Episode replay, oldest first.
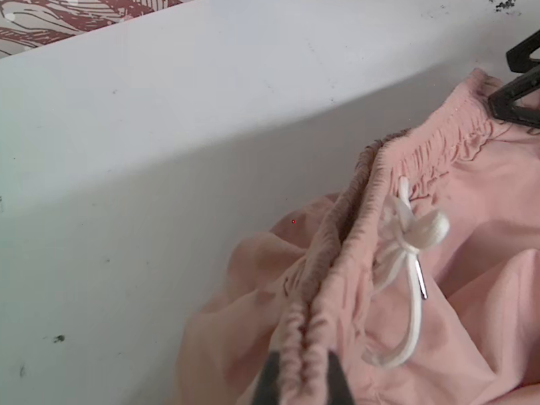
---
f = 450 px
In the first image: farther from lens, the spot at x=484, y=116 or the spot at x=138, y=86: The spot at x=138, y=86.
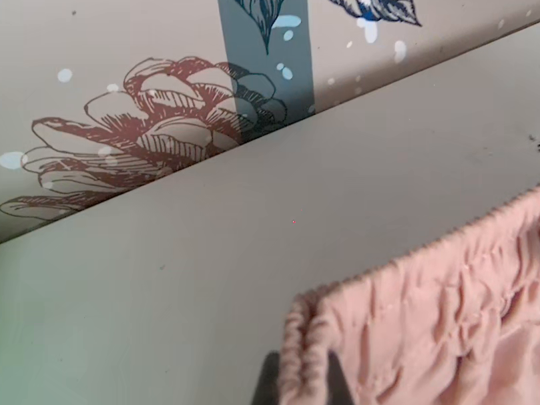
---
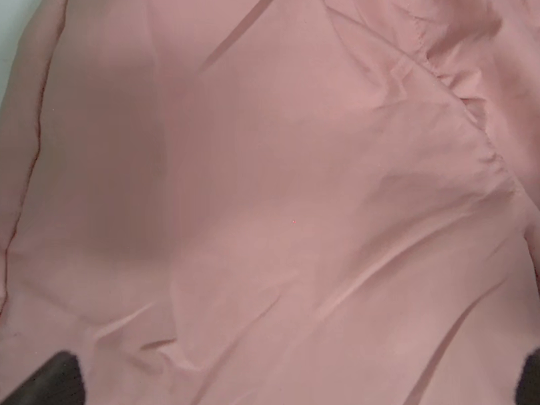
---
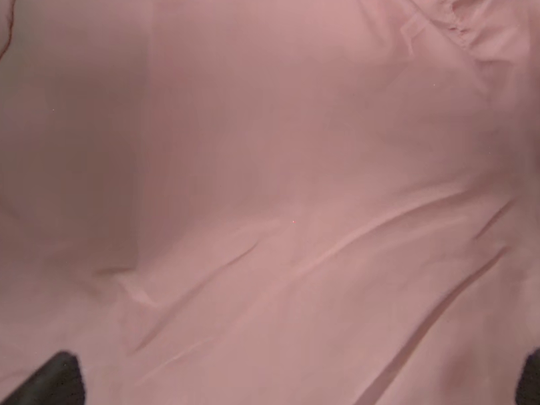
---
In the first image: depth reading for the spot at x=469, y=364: 8.9 in.
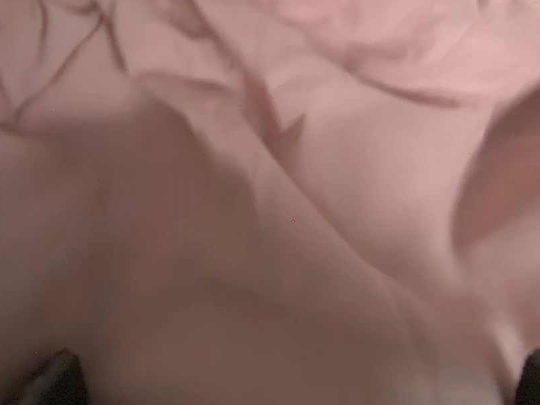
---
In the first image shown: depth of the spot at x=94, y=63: 16.1 in.
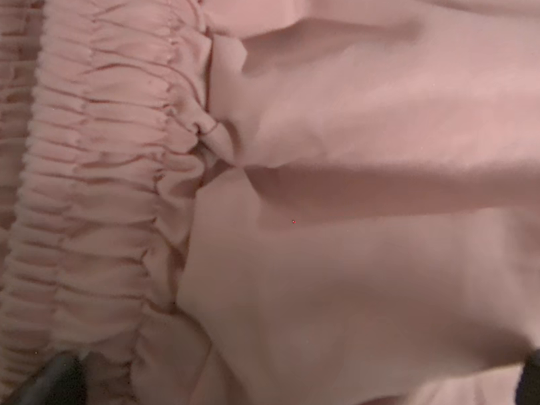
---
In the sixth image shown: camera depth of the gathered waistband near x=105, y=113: 4.3 in.
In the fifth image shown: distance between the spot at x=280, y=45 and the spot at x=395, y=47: 1.4 in.
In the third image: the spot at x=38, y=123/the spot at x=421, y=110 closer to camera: The spot at x=38, y=123.
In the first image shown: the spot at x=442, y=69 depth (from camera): 15.1 in.
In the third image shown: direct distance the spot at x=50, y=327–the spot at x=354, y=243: 6.3 in.
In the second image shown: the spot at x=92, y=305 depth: 15.0 in.
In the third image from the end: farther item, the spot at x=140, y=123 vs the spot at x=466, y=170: The spot at x=466, y=170.
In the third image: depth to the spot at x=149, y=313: 9.6 in.
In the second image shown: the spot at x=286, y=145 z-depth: 17.8 in.
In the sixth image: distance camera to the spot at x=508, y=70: 5.0 in.
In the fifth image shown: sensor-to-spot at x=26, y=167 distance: 4.3 in.
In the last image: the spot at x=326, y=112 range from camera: 4.9 in.
